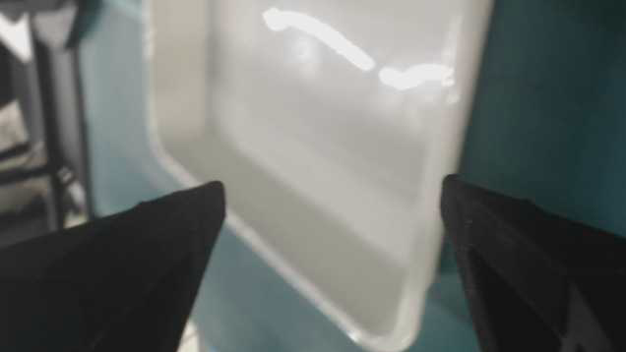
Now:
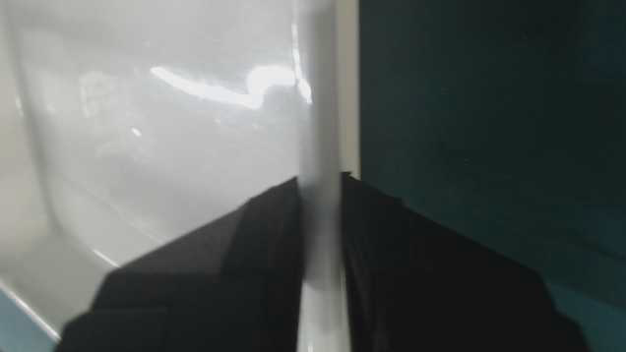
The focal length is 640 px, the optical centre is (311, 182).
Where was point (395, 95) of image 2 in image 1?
[501, 50]
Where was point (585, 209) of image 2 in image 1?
[607, 132]
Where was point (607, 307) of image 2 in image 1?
[611, 195]
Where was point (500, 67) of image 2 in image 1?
[571, 38]
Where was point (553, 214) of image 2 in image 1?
[587, 134]
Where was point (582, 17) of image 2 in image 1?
[623, 13]
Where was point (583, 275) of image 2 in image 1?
[599, 174]
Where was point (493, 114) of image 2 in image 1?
[562, 67]
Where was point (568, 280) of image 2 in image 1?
[590, 177]
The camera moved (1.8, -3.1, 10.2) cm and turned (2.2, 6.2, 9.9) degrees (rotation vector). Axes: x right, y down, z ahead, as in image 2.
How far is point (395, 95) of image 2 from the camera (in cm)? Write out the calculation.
In image 1: (501, 50)
Lens distortion: small
With the camera's turn undone = (501, 50) rotated by (-2.2, -6.2, -9.9) degrees = (404, 54)
Disparity in y = 54 − 95 = -41 px
Pixels from centre = 54 − 182 = -128 px
Depth = (focal length × move down − pixels from centre × move ahead) / disparity = (640 × (-3.1) − (-128) × 10.2) / (-41) = (-1984 − (-1305.6)) / (-41) = -678.4 / (-41) = 16.5 cm
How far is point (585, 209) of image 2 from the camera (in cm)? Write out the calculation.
In image 1: (607, 132)
Lens distortion: small
With the camera's turn undone = (607, 132) rotated by (-2.2, -6.2, -9.9) degrees = (516, 116)
Disparity in y = 116 − 209 = -93 px
Pixels from centre = 116 − 182 = -66 px
Depth = (focal length × move down − pixels from centre × move ahead) / disparity = (640 × (-3.1) − (-66) × 10.2) / (-93) = (-1984 − (-673.2)) / (-93) = -1310.8 / (-93) = 14.1 cm
